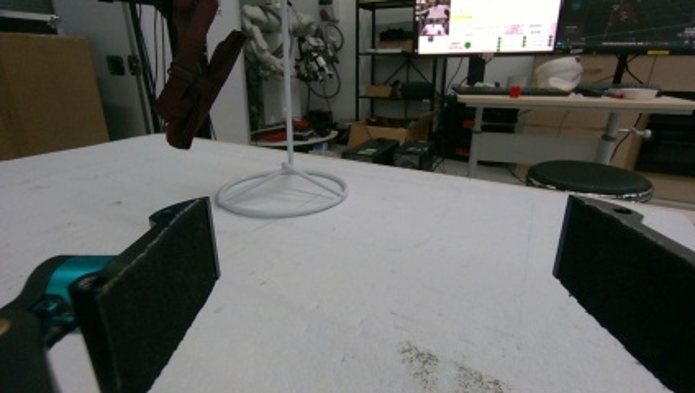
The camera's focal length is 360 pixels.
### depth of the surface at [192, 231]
The distance between the lens and the surface at [192, 231] is 76 millimetres.

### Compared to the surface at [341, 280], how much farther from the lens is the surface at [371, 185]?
Depth-wise, the surface at [371, 185] exceeds the surface at [341, 280] by 173 millimetres.

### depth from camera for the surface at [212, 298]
In camera coordinates, the surface at [212, 298] has a depth of 213 millimetres.

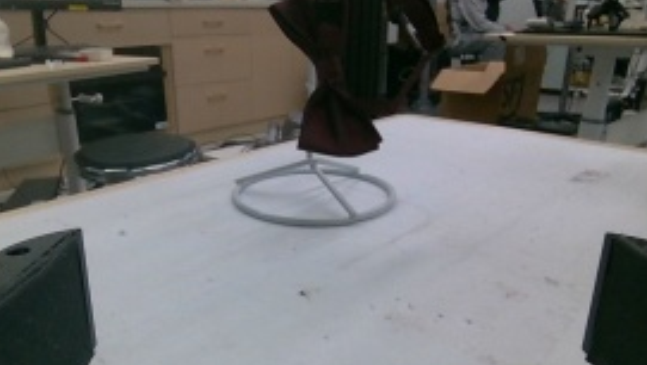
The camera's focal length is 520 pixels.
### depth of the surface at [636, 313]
The distance between the lens and the surface at [636, 313] is 86 millimetres.

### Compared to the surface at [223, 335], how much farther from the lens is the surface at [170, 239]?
Depth-wise, the surface at [170, 239] exceeds the surface at [223, 335] by 106 millimetres.

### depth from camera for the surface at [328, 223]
In camera coordinates, the surface at [328, 223] has a depth of 381 millimetres.

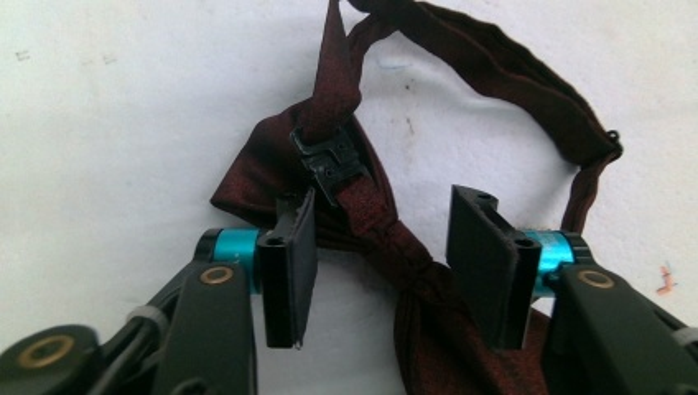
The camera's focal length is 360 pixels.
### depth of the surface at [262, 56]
The distance between the lens and the surface at [262, 56] is 130 millimetres.

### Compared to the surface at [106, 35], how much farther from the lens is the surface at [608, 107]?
Depth-wise, the surface at [608, 107] exceeds the surface at [106, 35] by 25 millimetres.

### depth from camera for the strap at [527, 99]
In camera coordinates, the strap at [527, 99] has a depth of 132 millimetres.

